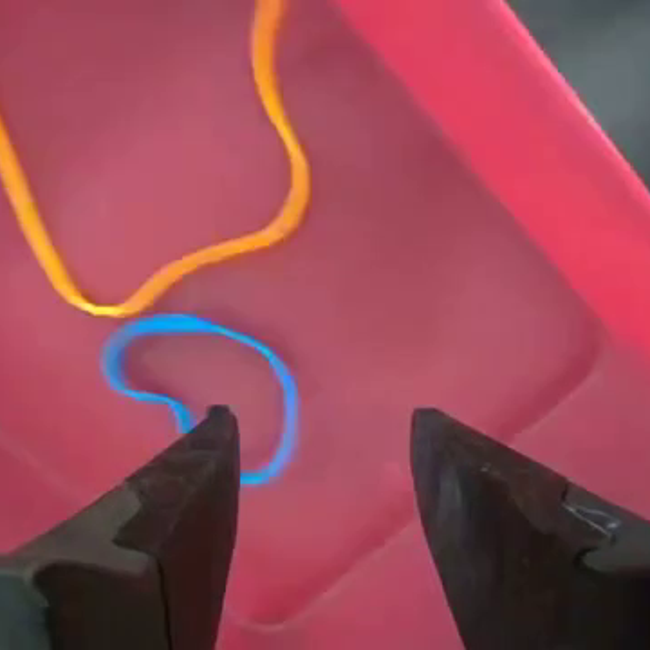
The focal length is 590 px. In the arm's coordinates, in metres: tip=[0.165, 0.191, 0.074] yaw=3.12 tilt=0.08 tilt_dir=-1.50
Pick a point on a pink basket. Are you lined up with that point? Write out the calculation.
Pink basket: at (631, 307)
Where the gripper would land: (309, 326)
Gap right in the image ≈ 0.089 m
Gap up in the image ≈ 0.010 m
Image right, in the arm's axes = (cos(yaw), sin(yaw)) = (cos(3.12), sin(3.12)) = (-1.000, 0.022)
Image up, in the arm's axes = (-sin(yaw), cos(yaw)) = (-0.022, -1.000)
Move = gap right × image right + gap up × image up = 0.089 × (-1.000, 0.022) + 0.010 × (-0.022, -1.000) = (-0.089, -0.008) m
New position = tip + move = (0.165, 0.191) + (-0.089, -0.008) = (0.076, 0.183) m
Distance to move = √((-0.089)² + (-0.008)²) = 0.089 m
Lined up (within 0.02 m)? 0.089 ≥ 0.02, so no
